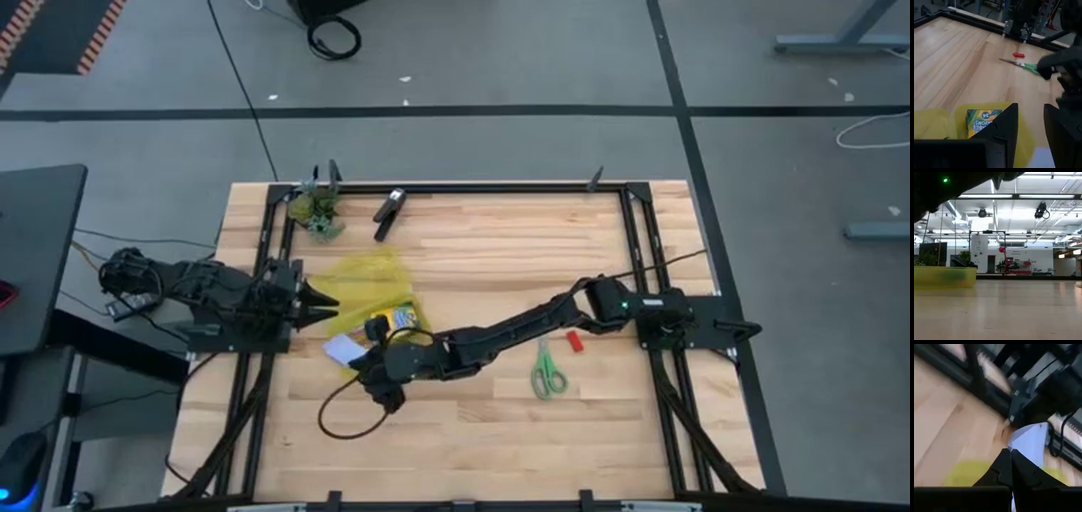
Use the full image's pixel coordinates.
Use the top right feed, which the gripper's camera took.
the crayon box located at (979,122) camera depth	0.29 m.
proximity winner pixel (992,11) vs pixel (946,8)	Pixel (946,8).
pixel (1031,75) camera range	0.52 m.
